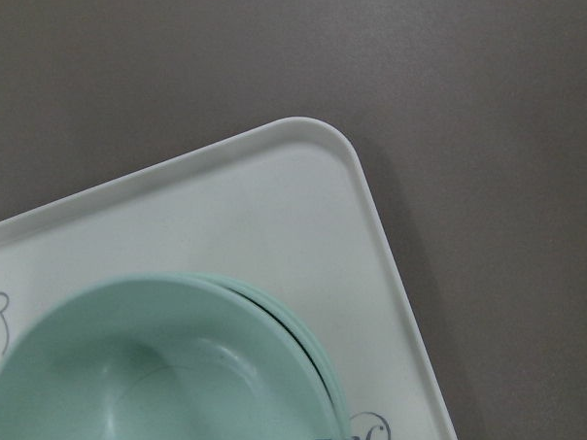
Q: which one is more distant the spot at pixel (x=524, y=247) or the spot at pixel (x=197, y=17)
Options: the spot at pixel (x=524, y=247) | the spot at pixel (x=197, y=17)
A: the spot at pixel (x=197, y=17)
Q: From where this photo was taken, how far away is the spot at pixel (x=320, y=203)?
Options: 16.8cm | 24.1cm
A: 24.1cm
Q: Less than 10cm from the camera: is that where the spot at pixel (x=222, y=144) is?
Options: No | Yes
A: No
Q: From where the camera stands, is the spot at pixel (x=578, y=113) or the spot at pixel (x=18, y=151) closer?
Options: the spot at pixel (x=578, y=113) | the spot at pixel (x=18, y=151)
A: the spot at pixel (x=578, y=113)
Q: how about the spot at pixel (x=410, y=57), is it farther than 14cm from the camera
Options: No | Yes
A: Yes
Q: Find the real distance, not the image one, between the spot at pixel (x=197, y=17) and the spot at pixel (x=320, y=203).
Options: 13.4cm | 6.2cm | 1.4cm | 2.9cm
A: 13.4cm
